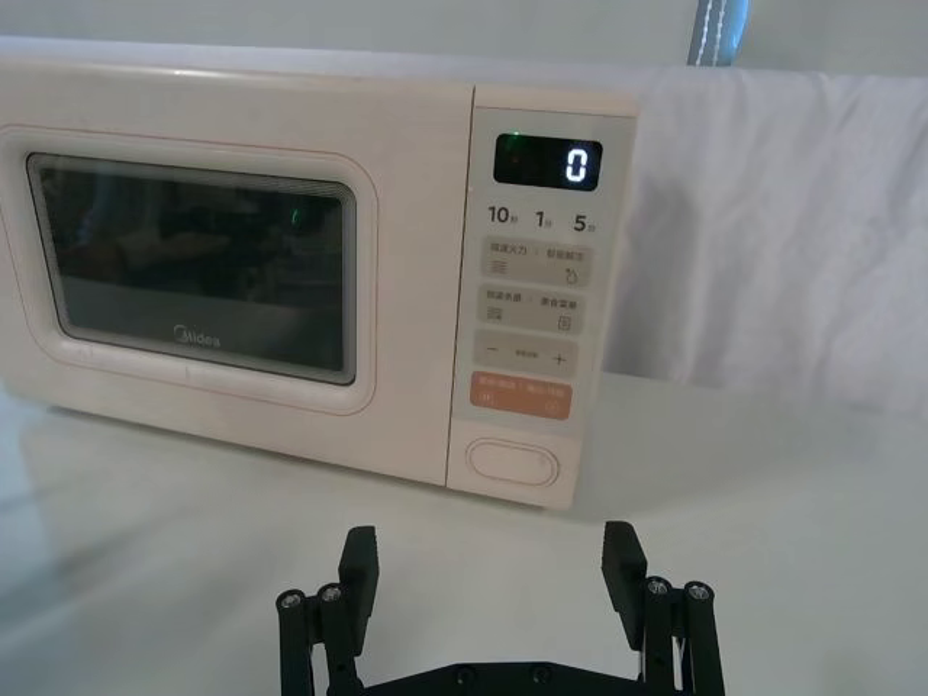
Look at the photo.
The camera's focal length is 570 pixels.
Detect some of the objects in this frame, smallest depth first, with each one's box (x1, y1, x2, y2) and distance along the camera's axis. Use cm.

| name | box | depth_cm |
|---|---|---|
| pink microwave oven | [0, 39, 637, 508] | 32.3 |
| white cloth | [606, 70, 928, 416] | 59.4 |

